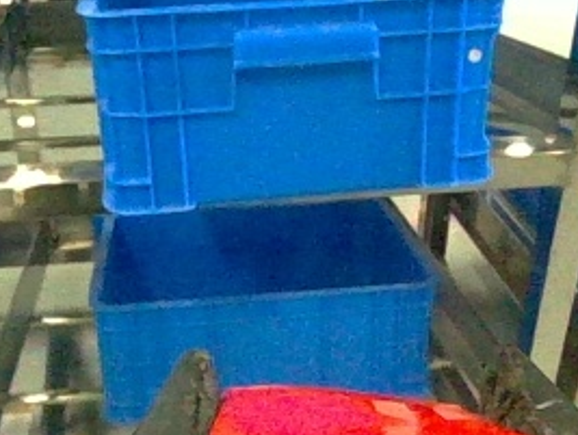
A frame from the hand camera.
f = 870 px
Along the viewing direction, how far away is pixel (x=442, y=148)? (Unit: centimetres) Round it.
70 centimetres

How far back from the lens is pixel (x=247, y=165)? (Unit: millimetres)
673 millimetres

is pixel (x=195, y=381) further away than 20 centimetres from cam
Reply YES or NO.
NO

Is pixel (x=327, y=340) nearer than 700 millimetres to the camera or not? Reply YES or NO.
NO

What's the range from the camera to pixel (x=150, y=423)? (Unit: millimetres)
83 millimetres

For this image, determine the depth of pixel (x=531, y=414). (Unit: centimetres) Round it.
8 centimetres

